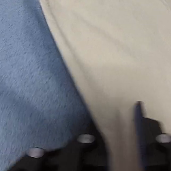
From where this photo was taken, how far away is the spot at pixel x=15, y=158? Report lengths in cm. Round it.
8 centimetres.
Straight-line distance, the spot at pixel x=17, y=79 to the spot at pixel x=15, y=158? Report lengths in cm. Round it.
5 centimetres.
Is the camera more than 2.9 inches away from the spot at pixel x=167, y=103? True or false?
True.
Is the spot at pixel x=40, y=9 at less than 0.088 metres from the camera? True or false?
False.
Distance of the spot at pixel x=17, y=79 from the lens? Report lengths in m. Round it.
0.11 metres.
